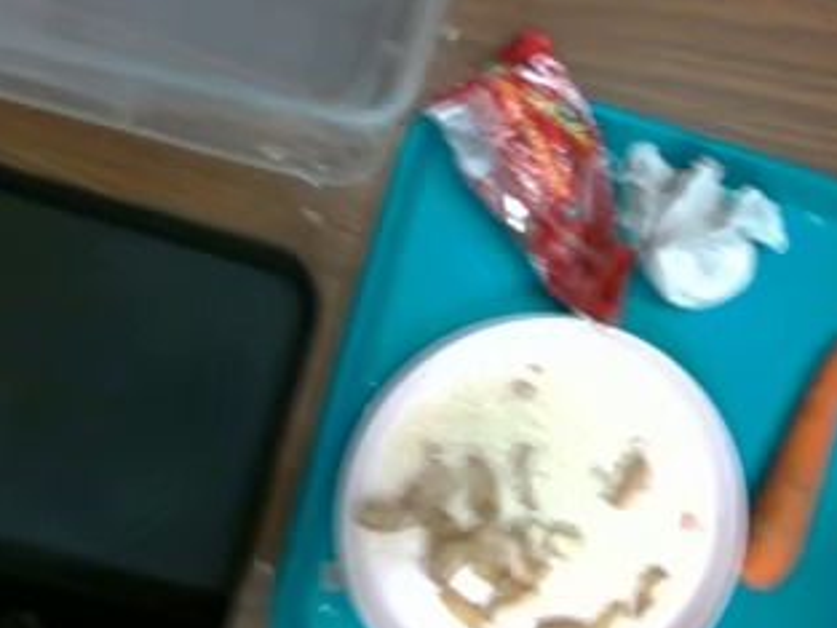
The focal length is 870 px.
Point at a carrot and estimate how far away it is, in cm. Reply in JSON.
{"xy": [792, 485], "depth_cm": 40.4}
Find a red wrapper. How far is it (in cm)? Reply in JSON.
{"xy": [512, 118], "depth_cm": 38.2}
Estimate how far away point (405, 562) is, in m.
0.40
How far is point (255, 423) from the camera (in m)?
0.40
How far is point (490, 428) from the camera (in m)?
0.40
